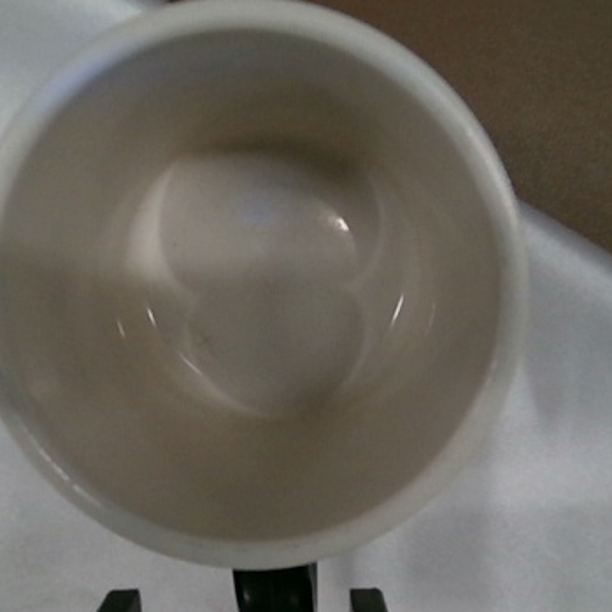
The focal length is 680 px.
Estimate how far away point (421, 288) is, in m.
0.19
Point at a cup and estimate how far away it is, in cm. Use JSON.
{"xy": [244, 251], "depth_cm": 19.4}
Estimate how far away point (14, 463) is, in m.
0.21
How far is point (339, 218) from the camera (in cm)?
19.0
